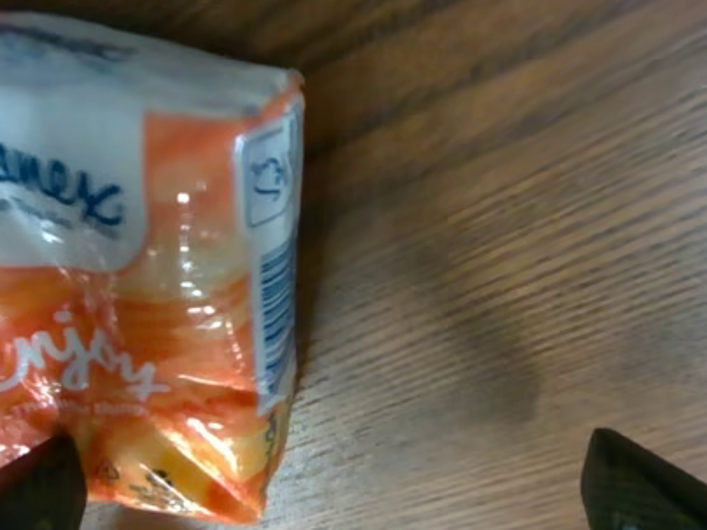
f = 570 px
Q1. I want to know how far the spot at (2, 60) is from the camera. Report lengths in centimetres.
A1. 6.3 centimetres

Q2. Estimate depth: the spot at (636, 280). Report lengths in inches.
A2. 3.6 inches

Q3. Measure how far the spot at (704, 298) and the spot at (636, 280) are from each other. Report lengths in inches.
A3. 0.5 inches

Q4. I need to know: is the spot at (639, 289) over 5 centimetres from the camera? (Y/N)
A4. Y

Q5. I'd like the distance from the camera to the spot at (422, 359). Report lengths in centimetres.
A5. 10.5 centimetres

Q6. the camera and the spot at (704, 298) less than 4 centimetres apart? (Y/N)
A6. N

